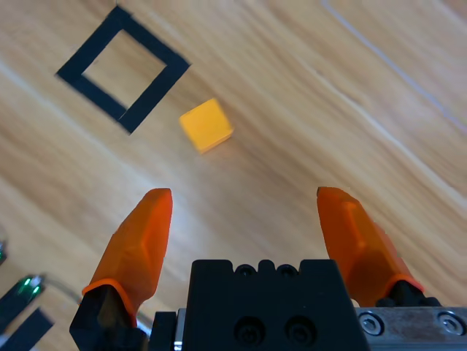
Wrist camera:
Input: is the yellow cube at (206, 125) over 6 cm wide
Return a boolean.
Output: False
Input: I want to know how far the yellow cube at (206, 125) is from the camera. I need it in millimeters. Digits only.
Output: 276
